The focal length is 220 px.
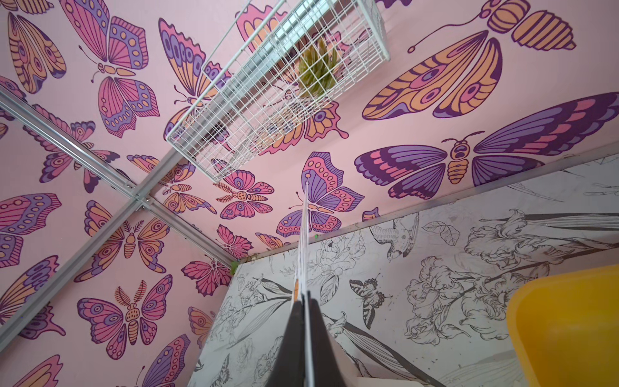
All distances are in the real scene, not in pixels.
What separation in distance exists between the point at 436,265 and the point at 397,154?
198mm

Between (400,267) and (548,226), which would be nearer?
(548,226)

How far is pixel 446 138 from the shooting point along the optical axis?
38.8 cm

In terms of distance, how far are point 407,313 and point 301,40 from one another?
43.0cm

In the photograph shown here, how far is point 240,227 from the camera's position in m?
0.717

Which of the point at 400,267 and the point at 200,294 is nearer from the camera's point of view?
the point at 400,267

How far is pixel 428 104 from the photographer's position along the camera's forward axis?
36.0cm

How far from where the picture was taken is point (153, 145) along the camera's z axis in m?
0.561

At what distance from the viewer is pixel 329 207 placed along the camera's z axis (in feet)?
1.850

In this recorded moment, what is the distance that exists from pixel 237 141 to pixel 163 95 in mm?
172

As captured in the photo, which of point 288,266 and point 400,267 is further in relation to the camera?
point 288,266

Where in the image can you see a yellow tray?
[569, 318]

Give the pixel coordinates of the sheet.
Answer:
(305, 234)

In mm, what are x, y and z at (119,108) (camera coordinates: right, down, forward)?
(-427, -176, 504)

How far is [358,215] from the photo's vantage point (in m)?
0.557

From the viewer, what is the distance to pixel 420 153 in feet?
1.366

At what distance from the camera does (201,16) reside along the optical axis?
35.2 centimetres

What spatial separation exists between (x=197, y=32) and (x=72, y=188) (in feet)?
1.827

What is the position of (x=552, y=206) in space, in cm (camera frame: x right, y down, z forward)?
(36.5, 2.3, 31.9)
